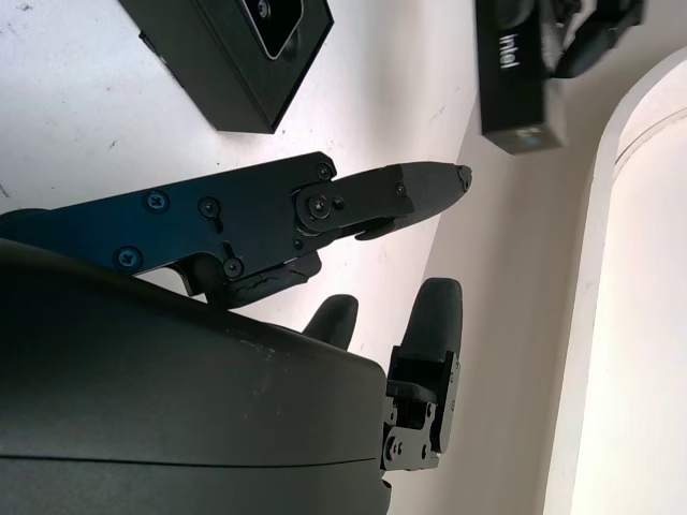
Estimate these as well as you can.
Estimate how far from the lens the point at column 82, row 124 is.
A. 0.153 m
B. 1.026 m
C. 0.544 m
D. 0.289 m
A. 0.153 m
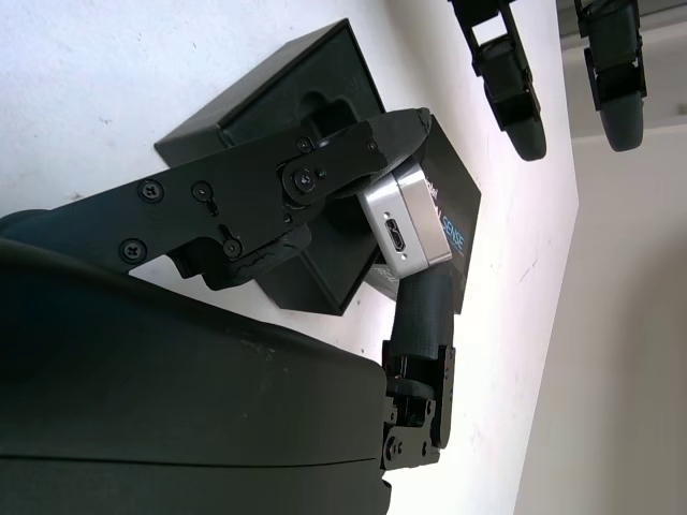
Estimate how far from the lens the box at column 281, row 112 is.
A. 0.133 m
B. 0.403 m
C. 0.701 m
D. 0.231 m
A. 0.133 m
